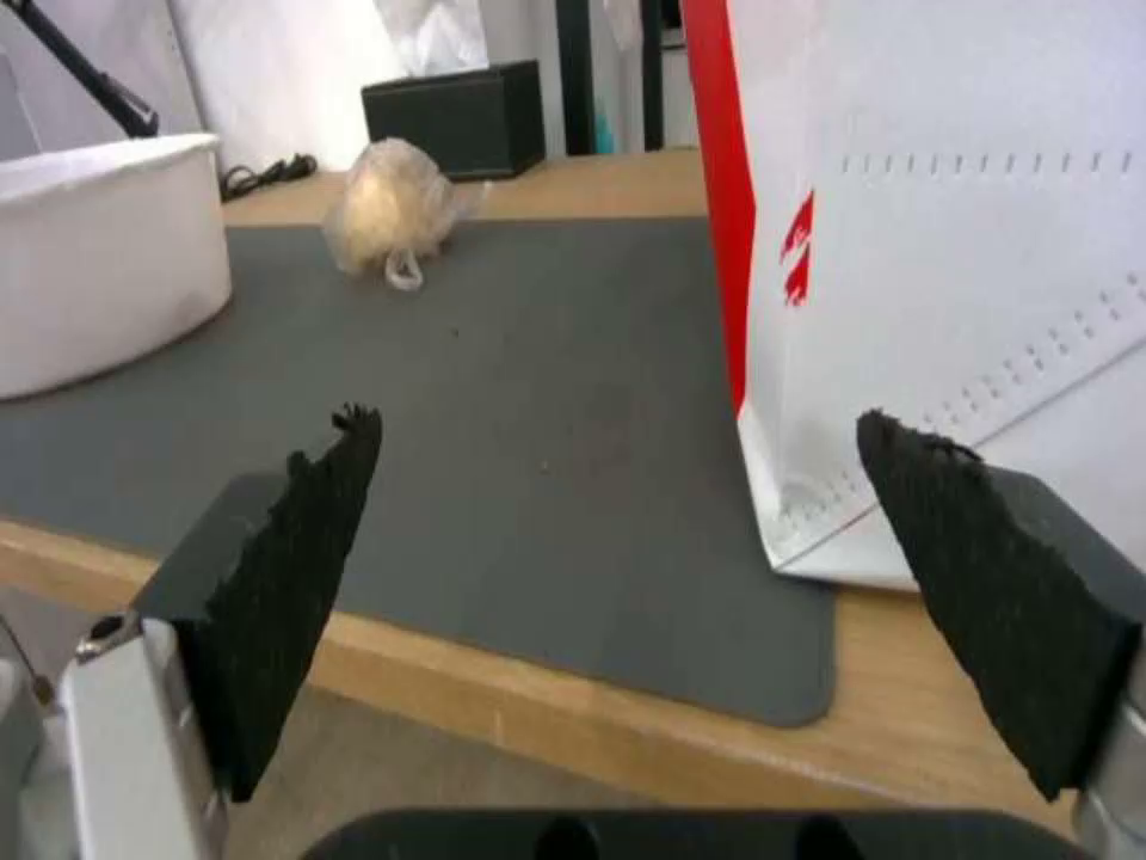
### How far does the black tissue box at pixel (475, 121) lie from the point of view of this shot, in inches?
28.1 inches, roughly.

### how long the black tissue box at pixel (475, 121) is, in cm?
My estimate is 22.4 centimetres.

